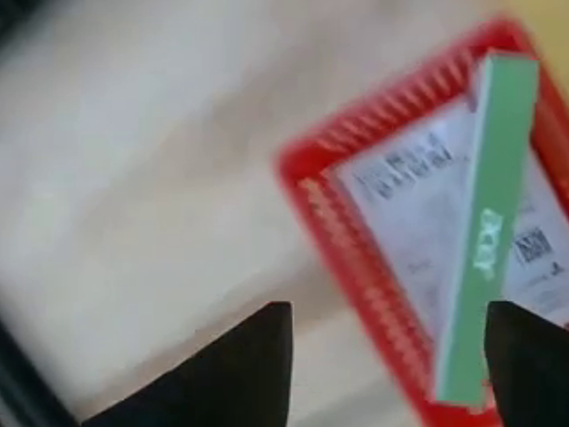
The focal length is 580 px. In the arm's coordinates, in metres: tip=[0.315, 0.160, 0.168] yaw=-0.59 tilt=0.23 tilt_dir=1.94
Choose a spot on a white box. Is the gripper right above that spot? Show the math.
White box: at (417, 206)
Going straight down, the gripper lands at: (433, 191)
Gap right in the image ≈ -0.007 m
Gap up in the image ≈ -0.007 m
Image right, in the arm's axes = (cos(yaw), sin(yaw)) = (cos(-0.59), sin(-0.59)) = (0.831, -0.556)
Image up, in the arm's axes = (-sin(yaw), cos(yaw)) = (0.556, 0.831)
Move = gap right × image right + gap up × image up = -0.007 × (0.831, -0.556) + (-0.007) × (0.556, 0.831) = (-0.010, -0.002) m
Goal = tip + move = (0.315, 0.160) + (-0.010, -0.002) = (0.305, 0.158) m
Length of the move = √((-0.010)² + (-0.002)²) = 0.010 m
Lined up (within 0.02 m)? 0.010 < 0.02, so yes
